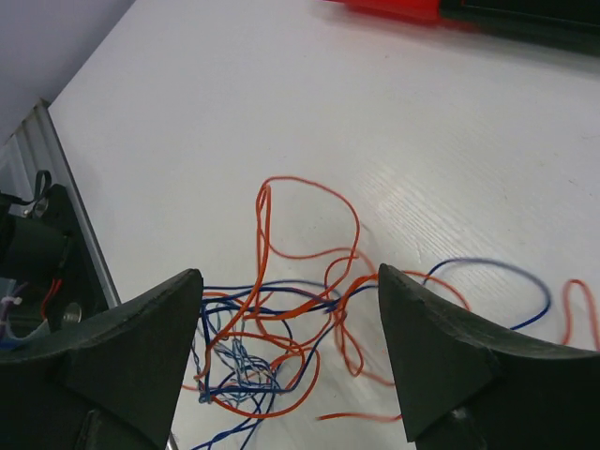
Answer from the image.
How far is point 534,320 away from point 199,48? Report lengths in meters.
0.394 metres
I want to know how far point 161,71 is from point 129,169. Report lengths in meters.
0.120 metres
Farther one, point 283,224 or point 200,151?
Point 200,151
Under 0.22 metres from the camera, point 199,48?
No
Could you estimate how far point 129,169 is from the camera? Report lengths in meters.
0.396 metres
how far away is point 283,224 from point 250,57
Report lengths in meters.
0.180 metres
what depth is point 534,320 at
Report lengths in meters.
0.194 metres
Does the camera see point 250,57 at a greater distance than point 161,71?
No
